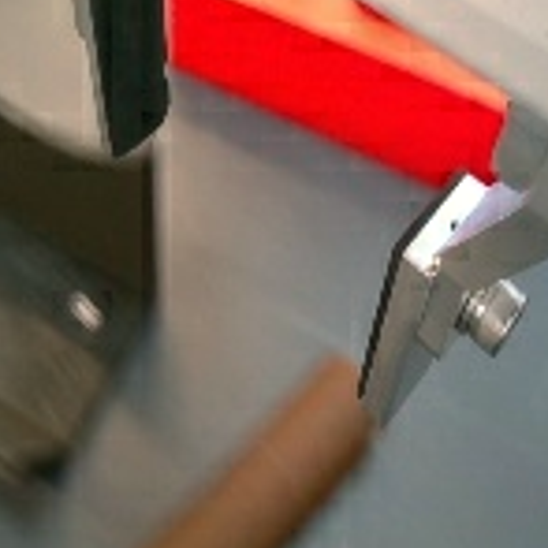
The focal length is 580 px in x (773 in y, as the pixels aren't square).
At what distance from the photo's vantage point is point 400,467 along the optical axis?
25.7cm

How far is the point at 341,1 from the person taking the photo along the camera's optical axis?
0.35m

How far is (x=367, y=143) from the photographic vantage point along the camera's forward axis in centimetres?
35.8

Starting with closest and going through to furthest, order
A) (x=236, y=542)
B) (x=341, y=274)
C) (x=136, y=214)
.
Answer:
(x=236, y=542)
(x=136, y=214)
(x=341, y=274)

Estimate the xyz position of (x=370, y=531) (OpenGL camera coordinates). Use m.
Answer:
(0.040, -0.081, -0.240)

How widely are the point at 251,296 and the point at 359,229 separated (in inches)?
2.86

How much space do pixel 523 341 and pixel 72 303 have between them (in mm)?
224

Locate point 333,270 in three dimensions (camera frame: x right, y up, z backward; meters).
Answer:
(0.031, 0.001, -0.313)

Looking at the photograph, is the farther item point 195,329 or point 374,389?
point 195,329

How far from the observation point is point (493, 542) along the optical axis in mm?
245

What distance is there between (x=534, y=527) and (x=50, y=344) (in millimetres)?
221

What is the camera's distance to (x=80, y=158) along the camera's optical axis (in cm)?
24.9

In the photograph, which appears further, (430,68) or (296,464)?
(430,68)

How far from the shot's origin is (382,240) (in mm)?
328

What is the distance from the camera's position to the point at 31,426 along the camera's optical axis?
23.0cm

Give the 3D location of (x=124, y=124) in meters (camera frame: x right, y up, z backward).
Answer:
(-0.045, 0.033, -0.175)

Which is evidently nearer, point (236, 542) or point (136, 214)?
point (236, 542)

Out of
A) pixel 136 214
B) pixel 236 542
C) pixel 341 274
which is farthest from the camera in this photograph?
pixel 341 274

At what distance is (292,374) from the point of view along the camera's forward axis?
275 mm

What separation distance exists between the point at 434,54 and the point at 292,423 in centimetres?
18.5

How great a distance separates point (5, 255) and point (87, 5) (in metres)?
0.16

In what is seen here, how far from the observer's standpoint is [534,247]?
99 mm

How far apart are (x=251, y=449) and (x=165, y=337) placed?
7.1 cm
